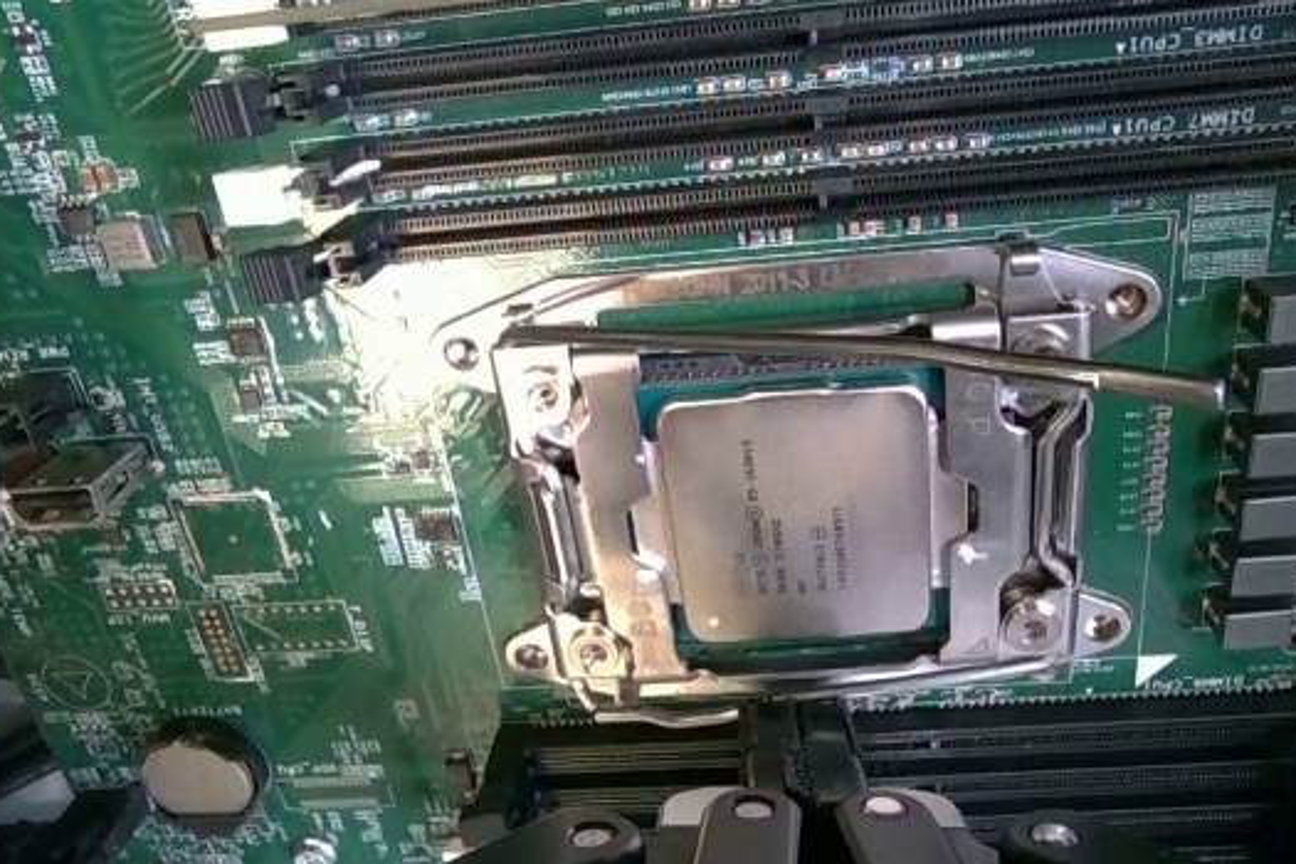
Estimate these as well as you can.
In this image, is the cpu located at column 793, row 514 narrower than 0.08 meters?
yes
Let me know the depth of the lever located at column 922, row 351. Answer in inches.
around 5.3 inches
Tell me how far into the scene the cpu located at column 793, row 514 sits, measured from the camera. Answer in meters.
around 0.144 meters
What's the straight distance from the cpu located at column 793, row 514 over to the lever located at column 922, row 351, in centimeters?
around 3.1 centimeters
